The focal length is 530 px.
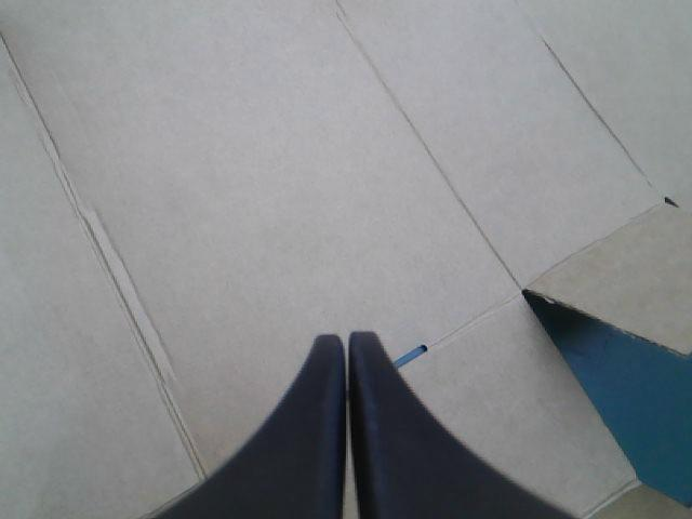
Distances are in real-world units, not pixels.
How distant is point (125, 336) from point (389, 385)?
0.663 feet

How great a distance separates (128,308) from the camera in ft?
0.860

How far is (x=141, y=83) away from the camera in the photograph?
0.977 feet

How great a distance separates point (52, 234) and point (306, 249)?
12.6 centimetres

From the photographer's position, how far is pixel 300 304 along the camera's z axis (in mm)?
272

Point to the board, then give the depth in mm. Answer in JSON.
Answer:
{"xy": [271, 162], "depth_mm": 293}

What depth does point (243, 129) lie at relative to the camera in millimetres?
297

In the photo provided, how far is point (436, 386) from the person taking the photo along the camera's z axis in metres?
0.267

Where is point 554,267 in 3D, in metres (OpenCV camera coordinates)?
(0.115, 0.019, 0.292)

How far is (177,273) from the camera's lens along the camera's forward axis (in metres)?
0.270

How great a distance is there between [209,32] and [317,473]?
294mm

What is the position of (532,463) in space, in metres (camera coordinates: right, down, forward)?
(0.092, 0.112, 0.261)

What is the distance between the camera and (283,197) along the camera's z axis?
0.288 metres

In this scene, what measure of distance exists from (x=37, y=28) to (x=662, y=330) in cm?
34.7

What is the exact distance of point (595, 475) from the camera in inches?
10.33
